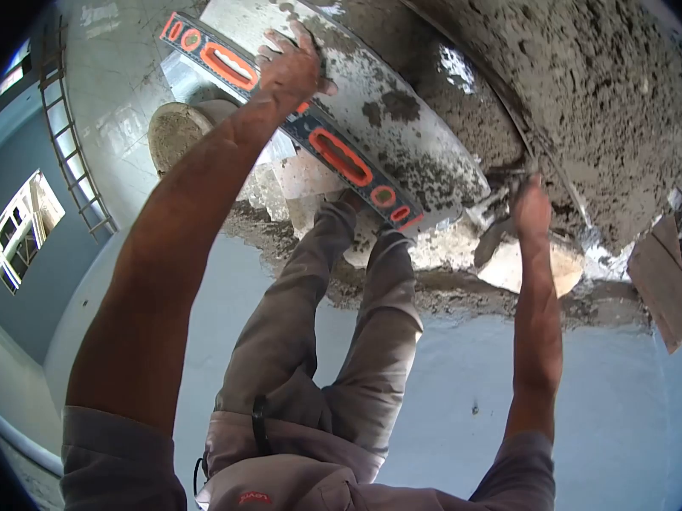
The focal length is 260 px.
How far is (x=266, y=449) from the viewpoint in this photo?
33.2cm

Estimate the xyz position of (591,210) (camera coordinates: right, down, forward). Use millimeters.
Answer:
(457, -91, 309)

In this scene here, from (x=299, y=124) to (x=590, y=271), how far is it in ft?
3.509

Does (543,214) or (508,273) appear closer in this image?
(543,214)

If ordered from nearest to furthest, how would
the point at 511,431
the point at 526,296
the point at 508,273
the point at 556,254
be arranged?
the point at 511,431, the point at 526,296, the point at 556,254, the point at 508,273

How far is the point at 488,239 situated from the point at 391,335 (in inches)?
14.91

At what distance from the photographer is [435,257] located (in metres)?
0.929

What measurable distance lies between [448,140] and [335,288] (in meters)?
0.759

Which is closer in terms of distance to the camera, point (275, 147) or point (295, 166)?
point (275, 147)

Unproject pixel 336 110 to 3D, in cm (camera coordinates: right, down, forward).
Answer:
(-1.0, -22.9, 36.8)

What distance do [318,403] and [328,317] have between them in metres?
0.509

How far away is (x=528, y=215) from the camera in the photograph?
329 millimetres

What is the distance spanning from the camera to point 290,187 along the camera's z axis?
731 mm

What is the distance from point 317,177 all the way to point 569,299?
0.954 m

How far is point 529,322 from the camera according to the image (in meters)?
0.287

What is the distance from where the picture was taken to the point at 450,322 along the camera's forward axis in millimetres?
773

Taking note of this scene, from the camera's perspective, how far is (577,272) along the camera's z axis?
1.716 feet

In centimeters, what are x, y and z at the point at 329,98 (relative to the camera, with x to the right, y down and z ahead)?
(-2.2, -24.6, 35.8)

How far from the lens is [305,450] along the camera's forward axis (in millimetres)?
357

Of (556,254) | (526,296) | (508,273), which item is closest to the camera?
(526,296)

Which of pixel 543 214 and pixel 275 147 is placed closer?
pixel 543 214

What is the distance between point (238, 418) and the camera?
1.169ft

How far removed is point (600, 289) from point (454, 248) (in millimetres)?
660
